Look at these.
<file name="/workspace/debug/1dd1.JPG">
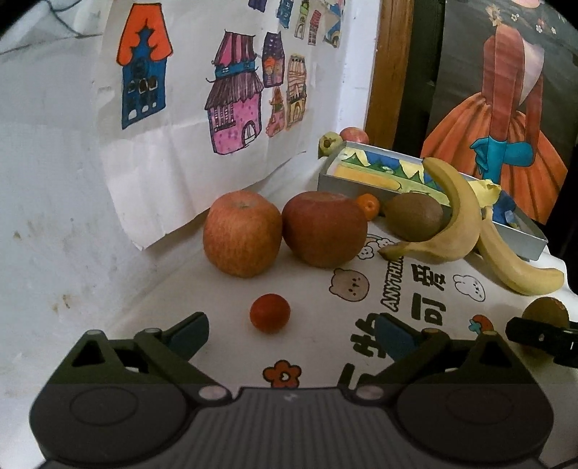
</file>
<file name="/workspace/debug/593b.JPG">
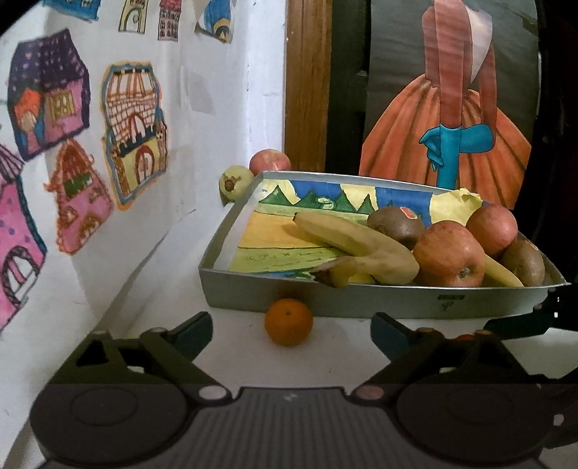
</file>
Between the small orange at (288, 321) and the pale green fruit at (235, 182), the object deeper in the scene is the pale green fruit.
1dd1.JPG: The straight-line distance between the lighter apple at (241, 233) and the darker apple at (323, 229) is 6.0 centimeters.
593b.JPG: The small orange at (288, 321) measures 3.1 centimeters across.
